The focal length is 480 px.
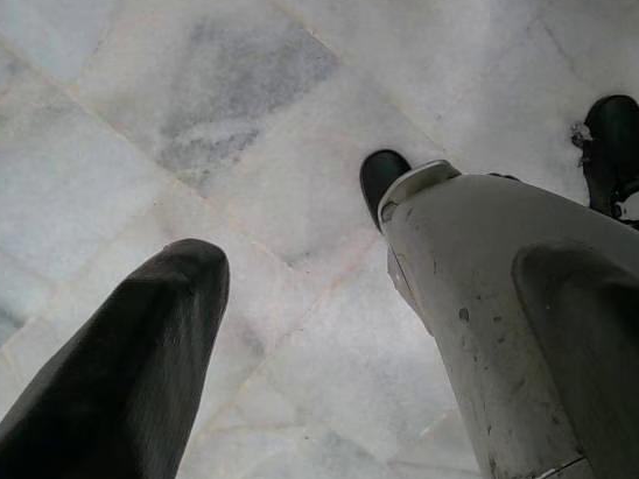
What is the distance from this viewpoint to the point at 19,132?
24.05 inches

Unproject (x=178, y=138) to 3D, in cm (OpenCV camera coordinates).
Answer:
(-17.6, -12.7, 60.1)

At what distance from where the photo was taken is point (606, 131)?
0.552 metres

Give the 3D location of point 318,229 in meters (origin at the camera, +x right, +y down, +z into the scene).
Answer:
(0.000, -0.014, 0.620)

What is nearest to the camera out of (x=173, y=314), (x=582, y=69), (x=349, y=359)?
(x=173, y=314)

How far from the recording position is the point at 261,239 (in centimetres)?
62.7

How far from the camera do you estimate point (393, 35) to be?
0.559 m

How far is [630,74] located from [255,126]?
46.5cm

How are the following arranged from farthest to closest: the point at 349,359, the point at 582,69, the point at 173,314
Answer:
the point at 349,359, the point at 582,69, the point at 173,314

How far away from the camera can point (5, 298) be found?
2.184 feet

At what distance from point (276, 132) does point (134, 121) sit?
17.8 centimetres

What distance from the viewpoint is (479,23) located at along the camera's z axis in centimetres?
55.0

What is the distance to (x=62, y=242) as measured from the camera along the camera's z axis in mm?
643

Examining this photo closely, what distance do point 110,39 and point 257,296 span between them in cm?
36.7

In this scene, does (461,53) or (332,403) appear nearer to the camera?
(461,53)

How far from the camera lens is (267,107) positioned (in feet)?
1.926

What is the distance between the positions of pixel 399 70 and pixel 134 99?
32.8 cm

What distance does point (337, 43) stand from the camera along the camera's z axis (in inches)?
22.23

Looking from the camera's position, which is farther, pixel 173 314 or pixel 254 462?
pixel 254 462

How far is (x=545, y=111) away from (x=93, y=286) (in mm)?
632

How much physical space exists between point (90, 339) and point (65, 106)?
63.3 centimetres

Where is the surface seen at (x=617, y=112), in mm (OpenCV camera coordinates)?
(359, -154, 547)

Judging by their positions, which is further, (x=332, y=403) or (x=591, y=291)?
(x=332, y=403)
